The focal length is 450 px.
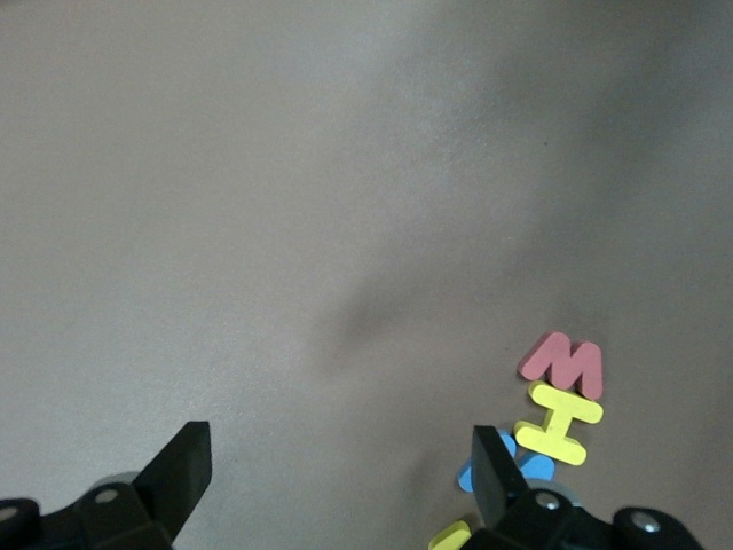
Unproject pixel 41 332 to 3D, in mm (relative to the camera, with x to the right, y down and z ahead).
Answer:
(-164, 27, 220)

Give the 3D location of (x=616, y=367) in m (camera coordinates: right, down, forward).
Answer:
(0.111, 0.039, 0.199)

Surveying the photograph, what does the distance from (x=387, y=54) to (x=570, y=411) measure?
0.181 meters

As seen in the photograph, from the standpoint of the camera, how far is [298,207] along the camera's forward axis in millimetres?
209

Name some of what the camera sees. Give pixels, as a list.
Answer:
- blue letter (527, 469)

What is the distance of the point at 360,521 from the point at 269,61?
0.731 feet

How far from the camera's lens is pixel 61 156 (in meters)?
0.217

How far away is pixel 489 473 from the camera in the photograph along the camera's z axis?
0.416 feet

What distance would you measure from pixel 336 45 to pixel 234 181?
0.261 ft

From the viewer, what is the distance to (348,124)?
206 millimetres

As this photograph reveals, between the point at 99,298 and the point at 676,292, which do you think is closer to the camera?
the point at 676,292

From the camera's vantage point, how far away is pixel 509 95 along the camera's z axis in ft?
0.657

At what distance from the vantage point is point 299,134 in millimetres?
208

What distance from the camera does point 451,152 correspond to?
20.3 cm

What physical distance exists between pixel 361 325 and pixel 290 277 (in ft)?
0.133

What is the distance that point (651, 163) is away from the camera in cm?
19.6
